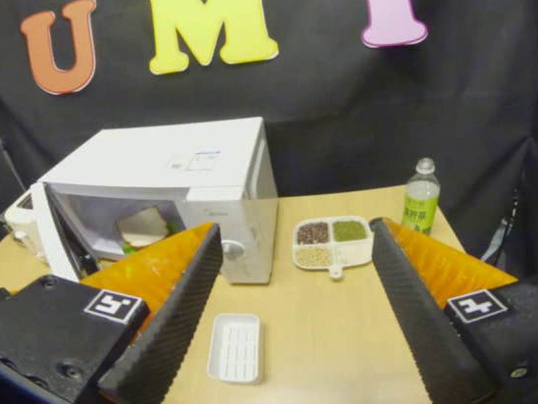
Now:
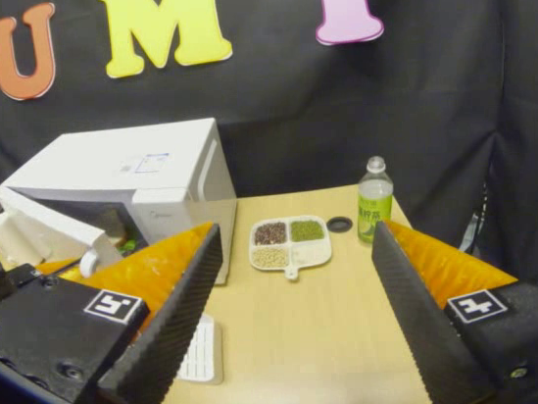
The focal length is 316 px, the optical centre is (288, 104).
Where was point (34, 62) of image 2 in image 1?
[74, 56]
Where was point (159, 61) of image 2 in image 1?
[204, 58]
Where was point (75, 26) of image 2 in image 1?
[118, 22]
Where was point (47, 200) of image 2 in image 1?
[85, 197]
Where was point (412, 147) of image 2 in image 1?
[451, 150]
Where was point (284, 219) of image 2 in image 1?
[327, 218]
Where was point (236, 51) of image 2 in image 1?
[282, 51]
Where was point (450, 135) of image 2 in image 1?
[487, 140]
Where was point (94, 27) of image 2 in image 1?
[137, 24]
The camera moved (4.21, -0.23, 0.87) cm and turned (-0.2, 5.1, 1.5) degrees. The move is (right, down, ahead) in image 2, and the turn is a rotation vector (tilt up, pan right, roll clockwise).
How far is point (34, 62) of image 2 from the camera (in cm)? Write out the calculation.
In image 1: (74, 56)
Lens distortion: too large to triangulate
Depth ≈ 70.9 cm
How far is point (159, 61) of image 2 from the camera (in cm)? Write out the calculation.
In image 1: (204, 58)
Lens distortion: too large to triangulate
Depth ≈ 77.3 cm
